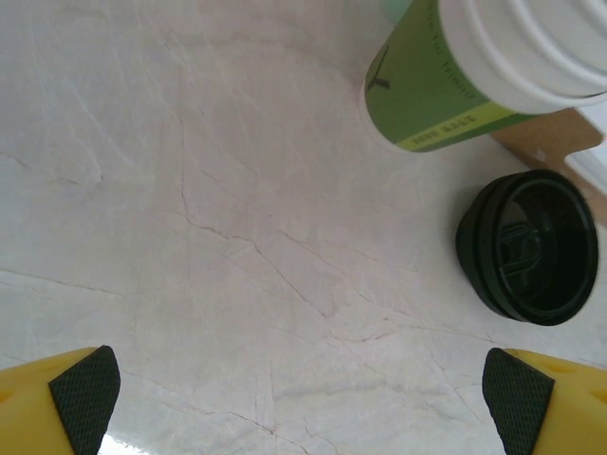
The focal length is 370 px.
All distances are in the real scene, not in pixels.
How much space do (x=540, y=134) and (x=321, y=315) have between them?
173 mm

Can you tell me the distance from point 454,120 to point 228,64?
126 millimetres

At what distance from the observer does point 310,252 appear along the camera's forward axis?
0.21m

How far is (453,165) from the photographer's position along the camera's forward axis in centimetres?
24.1

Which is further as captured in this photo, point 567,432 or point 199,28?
point 199,28

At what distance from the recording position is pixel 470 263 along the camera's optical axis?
0.21 meters

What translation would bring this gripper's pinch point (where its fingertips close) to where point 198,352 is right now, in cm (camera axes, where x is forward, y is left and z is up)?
(9.9, 5.2, -2.9)

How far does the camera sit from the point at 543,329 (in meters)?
0.25

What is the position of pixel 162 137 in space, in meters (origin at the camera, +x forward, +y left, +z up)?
(0.197, 0.072, 0.048)

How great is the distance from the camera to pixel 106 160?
0.619ft

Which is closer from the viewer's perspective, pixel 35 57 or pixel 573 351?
pixel 35 57

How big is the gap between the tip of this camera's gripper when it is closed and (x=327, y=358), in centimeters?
12.3

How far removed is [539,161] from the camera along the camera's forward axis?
0.807 ft

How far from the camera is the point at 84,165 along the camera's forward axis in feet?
0.61

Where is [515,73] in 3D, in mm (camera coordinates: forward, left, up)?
(121, -71, 51)

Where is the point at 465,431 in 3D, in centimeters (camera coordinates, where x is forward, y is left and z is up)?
(22.7, -10.3, -12.5)

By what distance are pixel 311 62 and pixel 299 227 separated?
10.0cm

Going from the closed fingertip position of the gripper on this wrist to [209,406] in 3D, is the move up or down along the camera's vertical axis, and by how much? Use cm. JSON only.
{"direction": "down", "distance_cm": 5.6}

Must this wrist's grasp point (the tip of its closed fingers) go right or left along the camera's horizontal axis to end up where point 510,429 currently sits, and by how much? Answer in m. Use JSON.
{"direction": "right", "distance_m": 0.048}

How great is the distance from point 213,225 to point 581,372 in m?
0.16

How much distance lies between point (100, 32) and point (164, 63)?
35mm

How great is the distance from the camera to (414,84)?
164 mm

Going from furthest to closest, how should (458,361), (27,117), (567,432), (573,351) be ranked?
1. (573,351)
2. (458,361)
3. (27,117)
4. (567,432)

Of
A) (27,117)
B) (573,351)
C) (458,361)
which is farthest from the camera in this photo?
(573,351)

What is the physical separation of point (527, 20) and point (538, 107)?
1.49 inches

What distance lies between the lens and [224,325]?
0.20 meters
